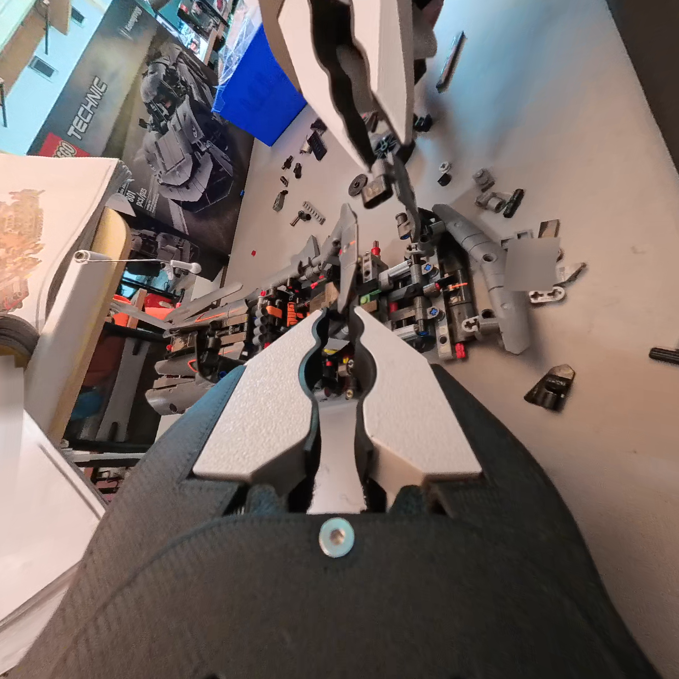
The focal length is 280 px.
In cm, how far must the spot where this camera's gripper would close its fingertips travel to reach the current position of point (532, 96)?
19.0

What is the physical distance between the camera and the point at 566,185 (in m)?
0.154

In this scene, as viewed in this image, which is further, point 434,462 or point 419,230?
point 419,230

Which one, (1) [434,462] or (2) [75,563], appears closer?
(1) [434,462]

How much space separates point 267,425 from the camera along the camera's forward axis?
0.074m

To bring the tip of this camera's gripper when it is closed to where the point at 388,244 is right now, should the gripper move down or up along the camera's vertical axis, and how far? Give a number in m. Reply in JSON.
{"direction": "up", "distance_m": 0.065}

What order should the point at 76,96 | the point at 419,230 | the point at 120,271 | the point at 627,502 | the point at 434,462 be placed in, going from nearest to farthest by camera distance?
1. the point at 434,462
2. the point at 627,502
3. the point at 419,230
4. the point at 120,271
5. the point at 76,96

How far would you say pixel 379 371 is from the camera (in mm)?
92

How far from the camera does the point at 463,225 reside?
174mm

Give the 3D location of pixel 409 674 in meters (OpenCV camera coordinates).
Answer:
(0.009, 0.043, 0.036)

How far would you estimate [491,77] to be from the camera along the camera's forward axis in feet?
0.689

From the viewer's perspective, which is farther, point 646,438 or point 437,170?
point 437,170

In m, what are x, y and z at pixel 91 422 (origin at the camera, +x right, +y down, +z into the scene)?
(-0.888, 0.298, 1.019)

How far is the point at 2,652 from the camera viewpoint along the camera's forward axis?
17.6cm

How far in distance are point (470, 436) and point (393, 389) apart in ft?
0.077

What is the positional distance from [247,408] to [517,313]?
5.13 inches

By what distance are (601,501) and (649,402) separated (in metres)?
0.043

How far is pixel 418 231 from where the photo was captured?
0.178 meters

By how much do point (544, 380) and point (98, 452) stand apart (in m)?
1.345

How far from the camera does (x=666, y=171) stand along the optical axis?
0.417ft

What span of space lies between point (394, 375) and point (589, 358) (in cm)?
10.3

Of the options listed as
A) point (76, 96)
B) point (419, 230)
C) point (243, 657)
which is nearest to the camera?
point (243, 657)

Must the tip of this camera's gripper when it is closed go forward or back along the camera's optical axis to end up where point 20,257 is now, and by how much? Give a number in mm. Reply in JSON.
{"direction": "forward", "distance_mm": 97}

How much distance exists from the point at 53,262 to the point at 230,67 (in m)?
0.382

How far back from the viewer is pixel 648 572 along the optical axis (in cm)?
10.1

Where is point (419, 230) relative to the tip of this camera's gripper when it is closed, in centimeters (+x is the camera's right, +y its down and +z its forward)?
(5.1, -5.3, 2.8)

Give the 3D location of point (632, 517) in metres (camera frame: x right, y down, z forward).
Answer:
(0.110, 0.067, 0.107)
